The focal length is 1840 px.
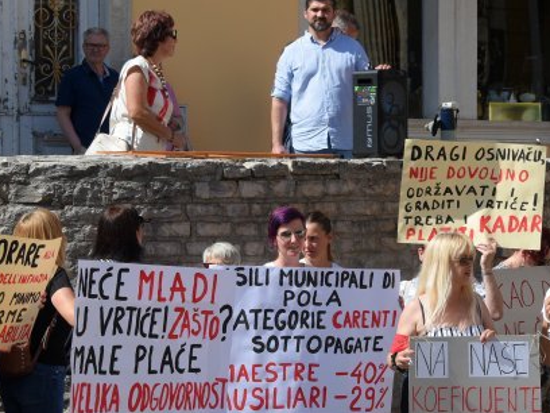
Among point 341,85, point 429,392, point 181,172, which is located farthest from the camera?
point 341,85

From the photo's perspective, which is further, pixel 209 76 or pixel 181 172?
pixel 209 76

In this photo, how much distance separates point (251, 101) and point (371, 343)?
198 inches

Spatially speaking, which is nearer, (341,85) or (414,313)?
(414,313)

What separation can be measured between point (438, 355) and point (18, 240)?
2.10m

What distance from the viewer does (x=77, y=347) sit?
8.82 metres

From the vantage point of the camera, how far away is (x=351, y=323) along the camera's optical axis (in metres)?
9.53

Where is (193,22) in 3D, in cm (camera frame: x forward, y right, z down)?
(1408, -62, -140)

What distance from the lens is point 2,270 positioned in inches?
343

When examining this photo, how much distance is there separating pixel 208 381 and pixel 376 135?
120 inches

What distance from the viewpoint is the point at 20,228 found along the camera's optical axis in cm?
918

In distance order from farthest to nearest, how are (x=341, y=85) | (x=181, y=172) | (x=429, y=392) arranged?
(x=341, y=85), (x=181, y=172), (x=429, y=392)

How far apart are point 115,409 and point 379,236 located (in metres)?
2.87

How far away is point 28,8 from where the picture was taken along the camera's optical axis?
44.8 ft

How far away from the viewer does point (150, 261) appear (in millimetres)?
10530

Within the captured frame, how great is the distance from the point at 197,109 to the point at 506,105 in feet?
10.7

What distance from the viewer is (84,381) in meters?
8.83

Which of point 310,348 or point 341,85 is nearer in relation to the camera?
point 310,348

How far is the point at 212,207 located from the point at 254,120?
3629 millimetres

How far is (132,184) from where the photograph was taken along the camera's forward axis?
1056 cm

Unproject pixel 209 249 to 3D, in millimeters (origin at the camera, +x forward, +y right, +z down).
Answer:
(10193, -363, 236)

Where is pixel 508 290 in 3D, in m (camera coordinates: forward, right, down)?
(10.52, 1.35, 0.48)

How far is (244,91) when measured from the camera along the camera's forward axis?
14.3 metres
